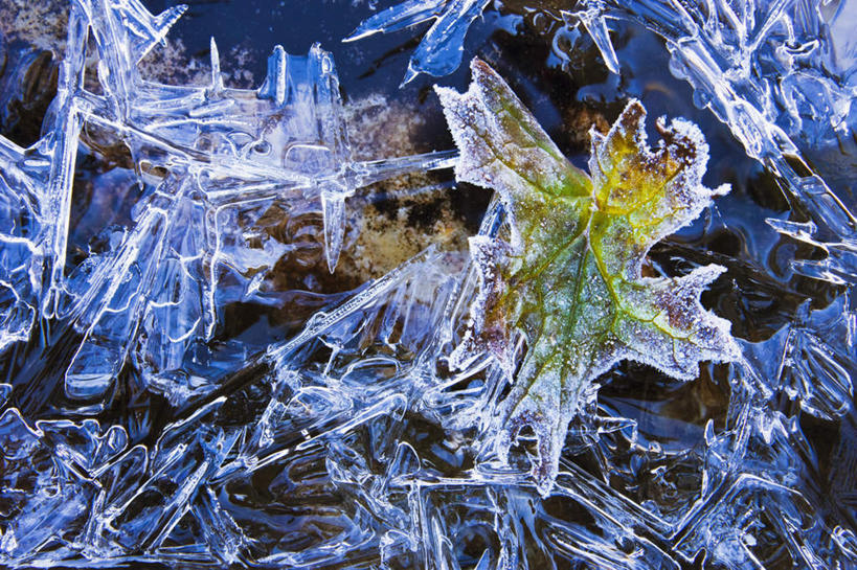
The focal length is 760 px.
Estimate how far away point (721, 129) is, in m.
0.155
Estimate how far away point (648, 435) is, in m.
0.164
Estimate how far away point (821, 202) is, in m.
0.156
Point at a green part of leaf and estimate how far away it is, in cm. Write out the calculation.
Position in the image: (579, 257)
Endpoints: (485, 63), (550, 486)
Size in pixels = √((550 − 485)² + (486 − 63)²) = 428 px
Real size ≈ 8.0 cm
Depth = focal length × real size / size in pixels = 760 × 8.0 / 428 = 14.2 cm
